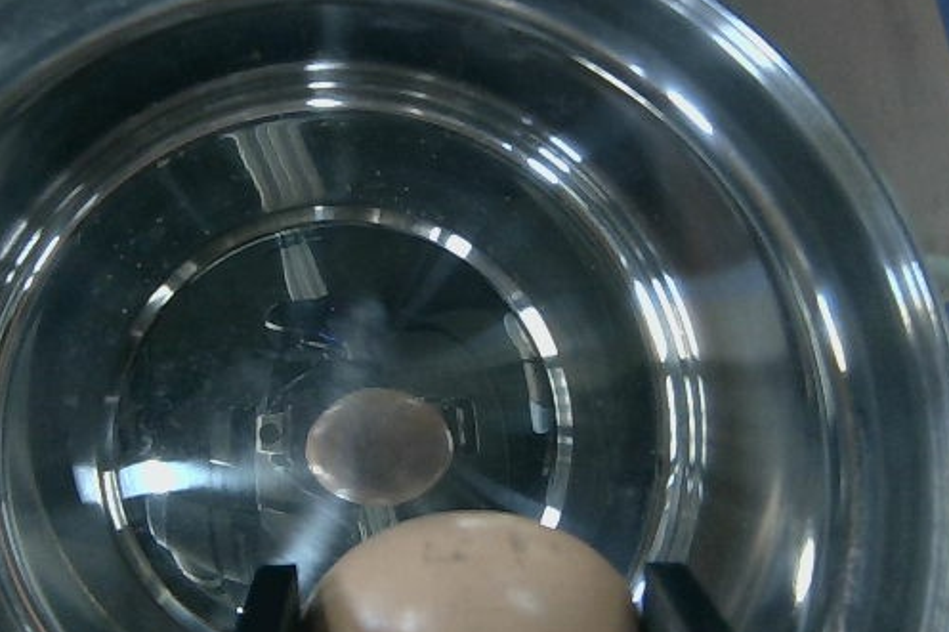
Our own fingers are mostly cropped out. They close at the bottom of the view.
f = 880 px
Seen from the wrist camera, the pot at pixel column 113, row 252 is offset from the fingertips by 9.1 centimeters left.
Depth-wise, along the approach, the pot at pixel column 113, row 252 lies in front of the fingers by 8.8 centimeters.
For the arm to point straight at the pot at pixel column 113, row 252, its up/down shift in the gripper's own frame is 6.0 centimeters up.
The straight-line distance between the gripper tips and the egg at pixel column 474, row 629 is 2.6 centimeters.
